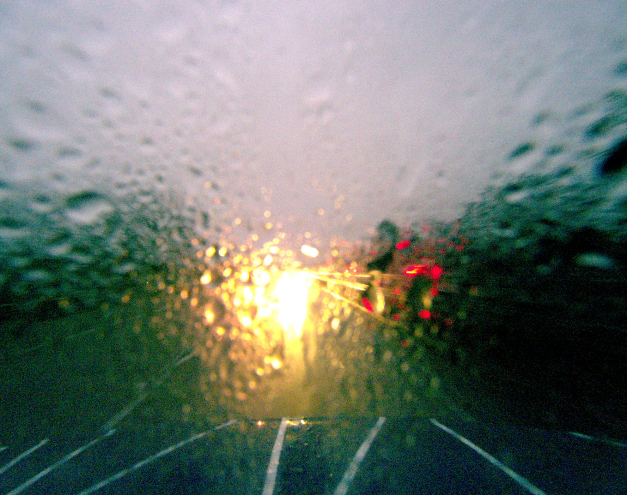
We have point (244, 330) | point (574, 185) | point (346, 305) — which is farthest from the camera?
point (574, 185)

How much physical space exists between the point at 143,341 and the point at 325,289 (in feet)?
57.9

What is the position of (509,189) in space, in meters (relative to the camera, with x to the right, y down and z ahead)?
(19.76, -5.71, 32.20)

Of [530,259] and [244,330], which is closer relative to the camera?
[244,330]

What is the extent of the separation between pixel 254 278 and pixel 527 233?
83.8ft

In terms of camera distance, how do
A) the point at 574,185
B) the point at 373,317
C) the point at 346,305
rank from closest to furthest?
the point at 373,317, the point at 346,305, the point at 574,185

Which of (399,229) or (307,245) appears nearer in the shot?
(307,245)

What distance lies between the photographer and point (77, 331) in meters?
8.23

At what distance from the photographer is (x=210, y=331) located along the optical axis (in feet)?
25.6

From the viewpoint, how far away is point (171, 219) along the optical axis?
2553 centimetres

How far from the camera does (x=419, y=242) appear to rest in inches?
2039

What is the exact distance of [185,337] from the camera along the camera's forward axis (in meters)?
7.16

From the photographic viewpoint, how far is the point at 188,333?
7.65 meters

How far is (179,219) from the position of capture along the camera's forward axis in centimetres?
2441

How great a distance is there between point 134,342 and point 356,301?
937 cm

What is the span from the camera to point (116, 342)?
6.77 meters

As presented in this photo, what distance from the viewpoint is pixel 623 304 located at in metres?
3.46

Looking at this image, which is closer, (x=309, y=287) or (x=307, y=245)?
(x=307, y=245)

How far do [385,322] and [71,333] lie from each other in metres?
9.56

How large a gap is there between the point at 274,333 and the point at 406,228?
54.2 metres

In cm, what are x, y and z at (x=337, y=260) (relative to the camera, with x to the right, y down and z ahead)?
(190, 117, 2434)

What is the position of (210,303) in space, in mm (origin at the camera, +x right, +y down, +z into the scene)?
(-5676, 3098, 15036)

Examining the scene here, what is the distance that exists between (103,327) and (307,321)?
22.2ft
